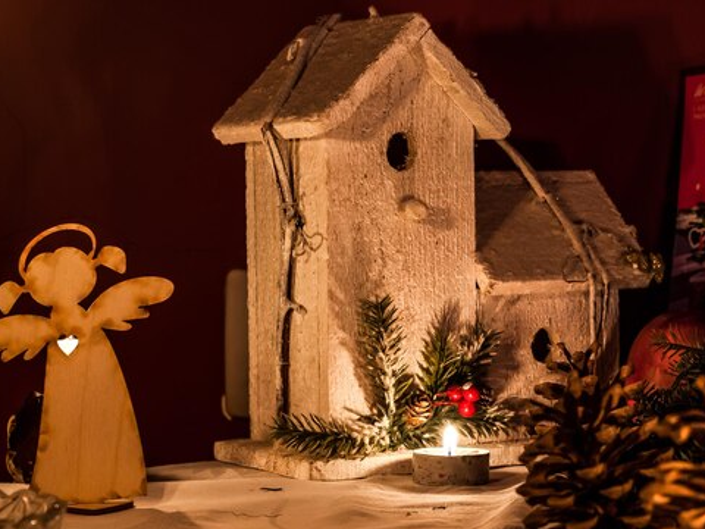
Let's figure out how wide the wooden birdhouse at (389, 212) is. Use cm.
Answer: 21.0 centimetres
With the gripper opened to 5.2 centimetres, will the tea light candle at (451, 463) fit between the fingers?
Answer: yes
